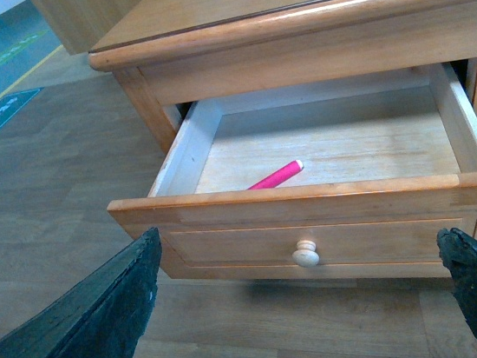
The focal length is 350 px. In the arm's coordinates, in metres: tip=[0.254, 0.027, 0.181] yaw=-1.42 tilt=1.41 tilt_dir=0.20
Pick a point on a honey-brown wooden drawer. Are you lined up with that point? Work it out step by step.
Honey-brown wooden drawer: at (319, 242)
Where the gripper would land if it went straight down: below the image
Gap right in the image ≈ -0.013 m
Gap up in the image ≈ 0.138 m
Image right, in the arm's axes = (cos(yaw), sin(yaw)) = (cos(-1.42), sin(-1.42)) = (0.150, -0.989)
Image up, in the arm's axes = (-sin(yaw), cos(yaw)) = (0.989, 0.150)
Move = gap right × image right + gap up × image up = -0.013 × (0.150, -0.989) + 0.138 × (0.989, 0.150) = (0.135, 0.034) m
New position = tip + move = (0.254, 0.027) + (0.135, 0.034) = (0.389, 0.061) m
Distance to move = √(0.135² + 0.034²) = 0.139 m
Lined up (within 0.02 m)? 0.139 ≥ 0.02, so no
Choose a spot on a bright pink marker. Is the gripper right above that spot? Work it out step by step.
Bright pink marker: at (276, 174)
Where the gripper would land if it went straight down: below the image
Gap right in the image ≈ -0.059 m
Gap up in the image ≈ 0.270 m
Image right, in the arm's axes = (cos(yaw), sin(yaw)) = (cos(-1.42), sin(-1.42)) = (0.150, -0.989)
Image up, in the arm's axes = (-sin(yaw), cos(yaw)) = (0.989, 0.150)
Move = gap right × image right + gap up × image up = -0.059 × (0.150, -0.989) + 0.270 × (0.989, 0.150) = (0.258, 0.099) m
New position = tip + move = (0.254, 0.027) + (0.258, 0.099) = (0.512, 0.126) m
Distance to move = √(0.258² + 0.099²) = 0.276 m
Lined up (within 0.02 m)? 0.276 ≥ 0.02, so no
